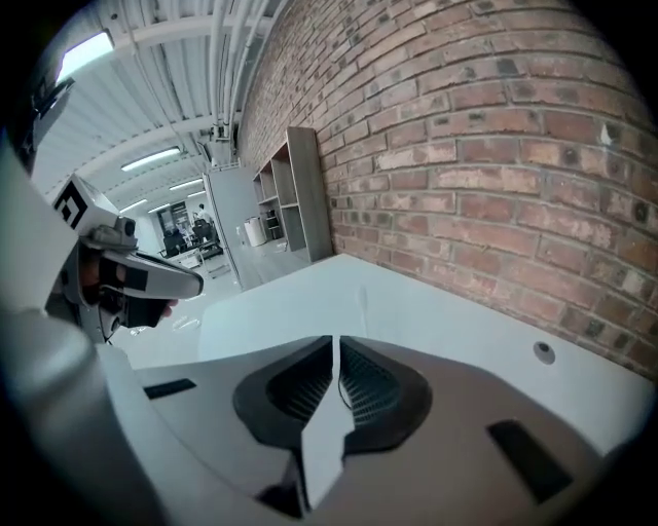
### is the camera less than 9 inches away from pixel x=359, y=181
no

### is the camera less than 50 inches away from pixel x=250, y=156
no

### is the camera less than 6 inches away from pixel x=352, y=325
no

